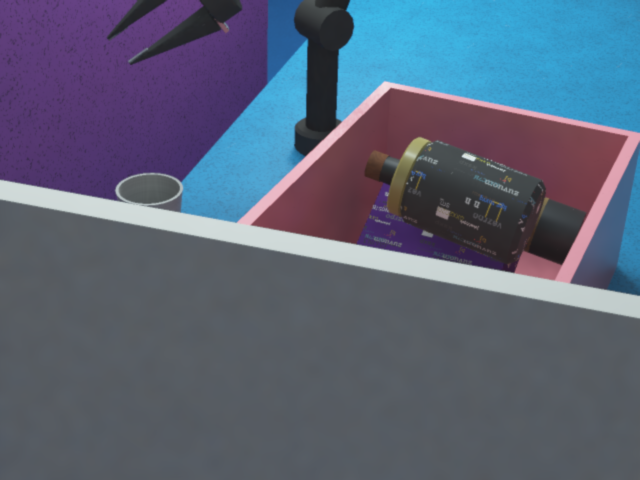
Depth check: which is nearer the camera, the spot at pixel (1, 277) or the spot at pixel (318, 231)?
The spot at pixel (1, 277)
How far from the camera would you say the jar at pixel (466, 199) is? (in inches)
Approximately 42.0 inches
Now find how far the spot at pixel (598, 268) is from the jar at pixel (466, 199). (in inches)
Approximately 6.8 inches
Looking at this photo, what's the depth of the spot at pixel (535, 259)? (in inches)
Approximately 51.5 inches
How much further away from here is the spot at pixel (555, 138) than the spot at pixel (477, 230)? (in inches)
Approximately 7.1 inches
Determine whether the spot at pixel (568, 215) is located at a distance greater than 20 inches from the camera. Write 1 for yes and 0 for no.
1
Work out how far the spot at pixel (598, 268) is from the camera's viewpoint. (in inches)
Approximately 44.8 inches
